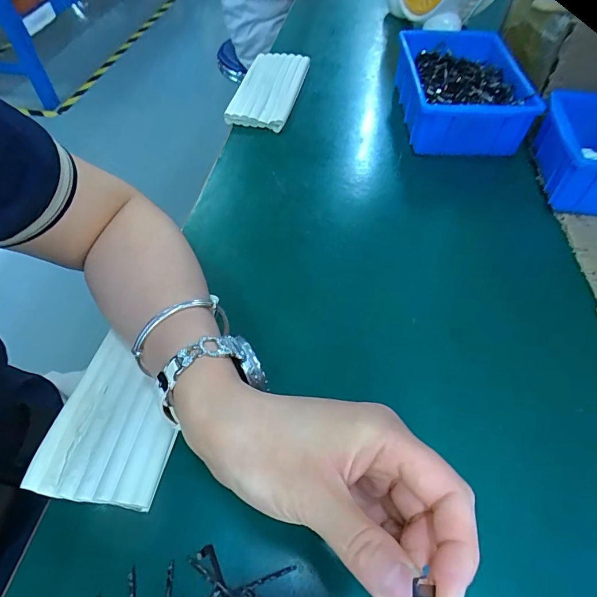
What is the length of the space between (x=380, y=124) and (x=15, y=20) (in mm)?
2319

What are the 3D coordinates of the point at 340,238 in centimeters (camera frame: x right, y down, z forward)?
(4.2, -6.0, 40.5)

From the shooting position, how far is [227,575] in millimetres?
235

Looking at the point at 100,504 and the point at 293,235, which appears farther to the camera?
the point at 293,235

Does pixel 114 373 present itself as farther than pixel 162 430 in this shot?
Yes

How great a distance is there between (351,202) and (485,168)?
17.1 centimetres

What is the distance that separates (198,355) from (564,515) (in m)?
0.25

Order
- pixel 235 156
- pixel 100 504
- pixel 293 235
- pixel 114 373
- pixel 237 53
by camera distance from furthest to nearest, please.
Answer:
pixel 237 53 → pixel 235 156 → pixel 293 235 → pixel 114 373 → pixel 100 504

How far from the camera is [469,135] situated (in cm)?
45.4

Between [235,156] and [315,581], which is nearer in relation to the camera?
[315,581]

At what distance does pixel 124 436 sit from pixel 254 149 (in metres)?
0.37

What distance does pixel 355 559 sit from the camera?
0.15 metres

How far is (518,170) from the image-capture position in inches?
18.30

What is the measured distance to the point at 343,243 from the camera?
0.41 meters

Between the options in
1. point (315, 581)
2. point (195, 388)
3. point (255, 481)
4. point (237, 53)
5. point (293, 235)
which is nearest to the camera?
point (255, 481)

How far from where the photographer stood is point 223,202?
43.2cm

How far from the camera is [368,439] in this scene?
17.5 cm

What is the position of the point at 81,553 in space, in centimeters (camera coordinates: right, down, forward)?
(-13.0, 15.2, 24.4)

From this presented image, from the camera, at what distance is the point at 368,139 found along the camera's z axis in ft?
1.66

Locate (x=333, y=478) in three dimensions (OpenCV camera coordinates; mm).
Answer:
(15, 76, 171)

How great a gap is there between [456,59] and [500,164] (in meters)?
0.16

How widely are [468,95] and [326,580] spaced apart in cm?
49.4

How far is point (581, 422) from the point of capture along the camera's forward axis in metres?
0.30
